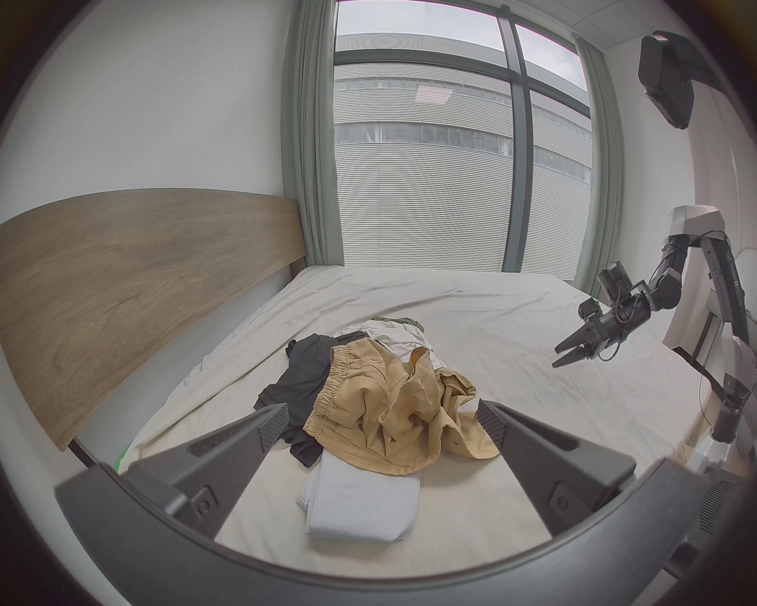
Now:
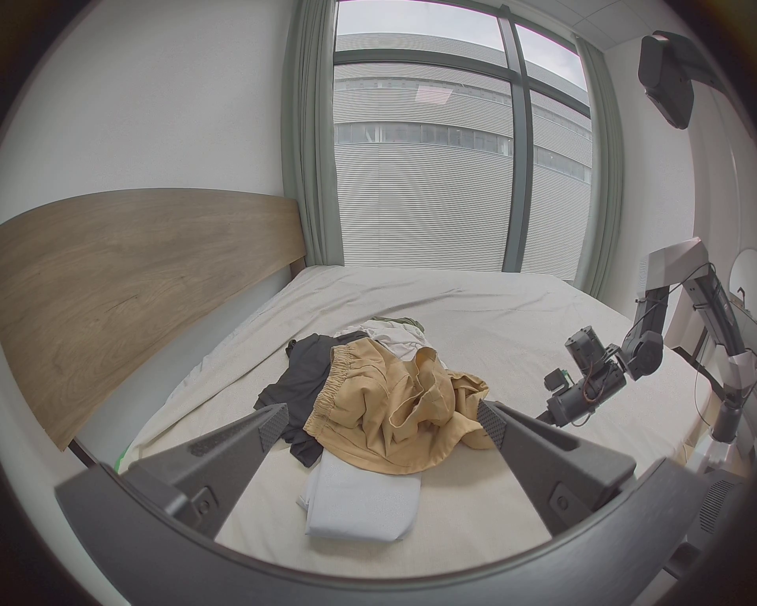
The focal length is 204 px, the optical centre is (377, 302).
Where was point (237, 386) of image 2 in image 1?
[237, 386]
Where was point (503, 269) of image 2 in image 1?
[503, 269]
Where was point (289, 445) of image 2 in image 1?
[289, 445]
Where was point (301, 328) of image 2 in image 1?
[301, 328]
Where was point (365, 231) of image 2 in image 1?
[365, 232]
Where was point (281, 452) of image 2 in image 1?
[281, 452]
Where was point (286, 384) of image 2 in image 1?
[285, 384]
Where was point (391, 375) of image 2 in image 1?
[391, 375]
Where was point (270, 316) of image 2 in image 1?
[270, 316]
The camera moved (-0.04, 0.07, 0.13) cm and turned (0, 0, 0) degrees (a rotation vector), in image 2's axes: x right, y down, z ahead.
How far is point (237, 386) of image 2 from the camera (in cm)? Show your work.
In image 1: (237, 386)
Lens distortion: too large to triangulate
Depth by eye ≈ 40.0 cm
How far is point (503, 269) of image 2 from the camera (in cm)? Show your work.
In image 1: (503, 269)
Lens distortion: too large to triangulate
Depth by eye ≈ 155.9 cm
